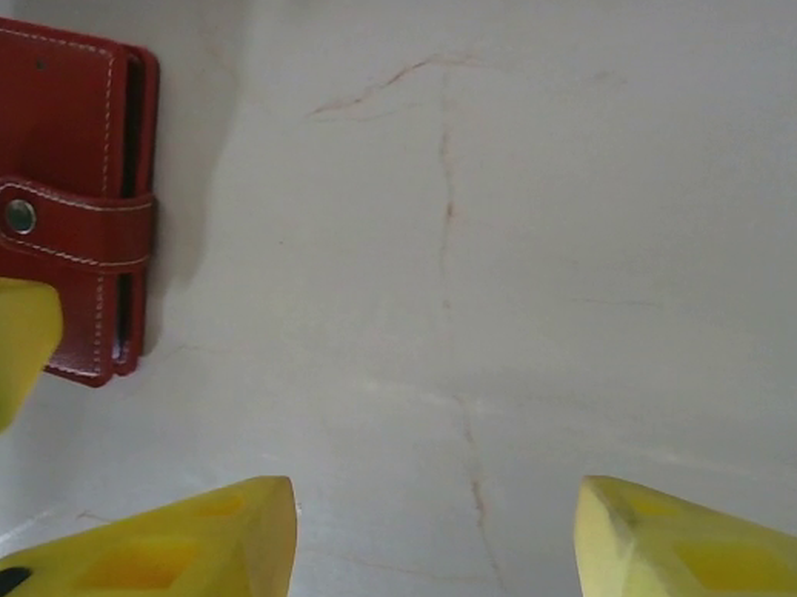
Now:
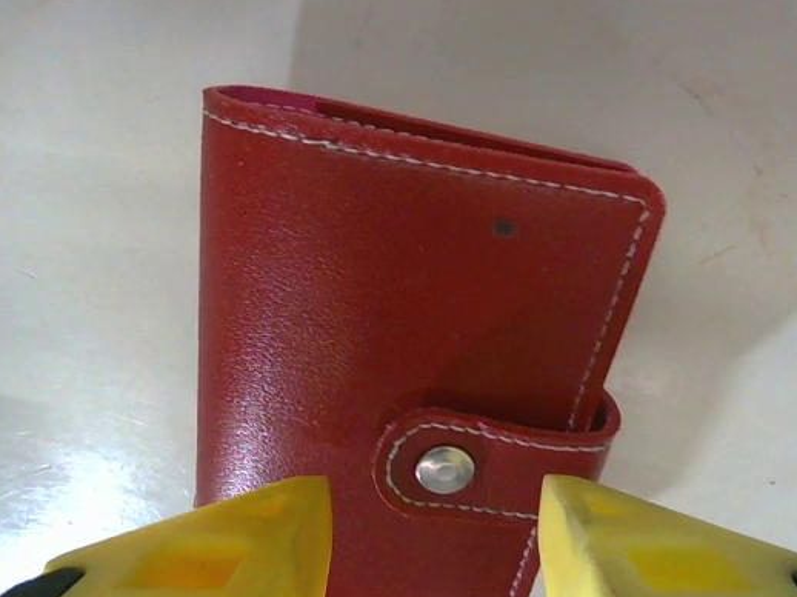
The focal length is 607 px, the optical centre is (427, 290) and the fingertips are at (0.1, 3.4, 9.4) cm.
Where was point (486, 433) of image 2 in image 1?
[41, 192]
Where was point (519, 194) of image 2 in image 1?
[45, 46]
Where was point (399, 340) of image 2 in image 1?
out of view
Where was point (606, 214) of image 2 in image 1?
[91, 60]
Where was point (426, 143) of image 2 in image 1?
out of view
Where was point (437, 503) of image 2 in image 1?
[21, 241]
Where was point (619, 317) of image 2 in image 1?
[114, 126]
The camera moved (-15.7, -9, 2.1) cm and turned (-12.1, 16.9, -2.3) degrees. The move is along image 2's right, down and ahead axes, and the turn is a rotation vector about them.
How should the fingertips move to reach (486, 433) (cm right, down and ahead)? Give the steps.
Match in image 1: (41, 192)
Lens distortion: small
Without the rotation = (41, 192) rotated by (12.1, -16.9, 2.3) degrees = (-319, -28)
Shift in x = -319 − 486 = -805 px
Pixels from centre = -319 − 427 = -746 px
Depth = (focal length × move right − pixels from centre × move ahead) / shift = (607 × (-15.7) − (-746) × 2.1) / (-805) = (-9529.9 − (-1566.6)) / (-805) = -7963.3 / (-805) = 9.9 cm
Right of the camera = (x − centre x) × depth / focal length = (486 − 427) × 9.9 / 607 = 1.0 cm
Down from the camera = (y − centre y) × depth / focal length = (433 − 290) × 9.9 / 607 = 2.3 cm
Offset = (right, down, depth) − fingertips = (1.0, 2.3, 9.9) − (0.1, 3.4, 9.4) = (0.9, -1.1, 0.5) cm
Would the fingertips close on that exact spot? maybe
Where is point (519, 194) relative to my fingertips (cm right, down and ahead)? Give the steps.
Match in image 1: (45, 46)
Lens distortion: small
Without the rotation = (45, 46) rotated by (12.1, -16.9, 2.3) degrees = (-350, -263)
Shift in x = -350 − 519 = -869 px
Pixels from centre = -350 − 427 = -777 px
Depth = (focal length × move right − pixels from centre × move ahead) / shift = (607 × (-15.7) − (-777) × 2.1) / (-869) = (-9529.9 − (-1631.7)) / (-869) = -7898.2 / (-869) = 9.1 cm
Right of the camera = (x − centre x) × depth / focal length = (519 − 427) × 9.1 / 607 = 1.4 cm
Down from the camera = (y − centre y) × depth / focal length = (194 − 290) × 9.1 / 607 = -1.4 cm
Offset = (right, down, depth) − fingertips = (1.4, -1.4, 9.1) − (0.1, 3.4, 9.4) = (1.3, -4.8, -0.3) cm
Would the fingertips close on that exact spot? no
